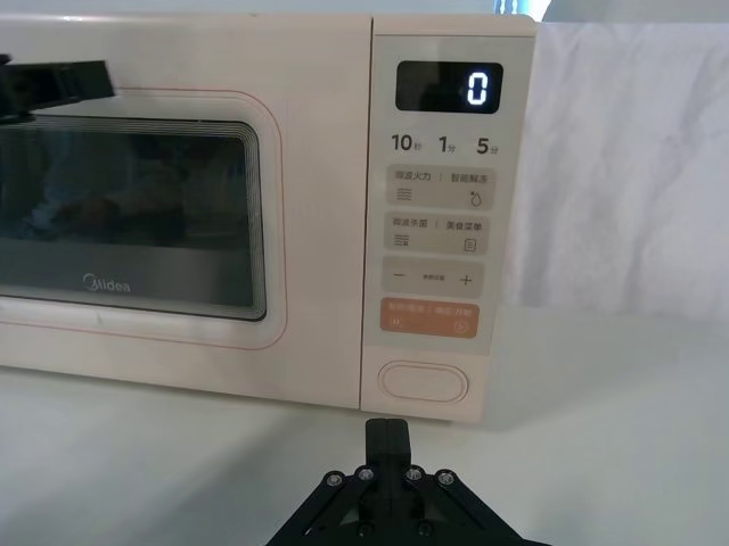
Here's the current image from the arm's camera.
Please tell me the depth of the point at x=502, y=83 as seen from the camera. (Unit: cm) 22.1 centimeters.
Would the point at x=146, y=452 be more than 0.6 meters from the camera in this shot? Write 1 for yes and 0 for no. 0
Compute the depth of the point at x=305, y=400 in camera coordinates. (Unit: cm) 30.8 centimeters.
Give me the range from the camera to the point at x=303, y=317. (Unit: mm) 285 millimeters.
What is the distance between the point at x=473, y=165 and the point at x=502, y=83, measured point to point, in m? 0.042 meters.
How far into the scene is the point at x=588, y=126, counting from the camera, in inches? 20.1 inches.
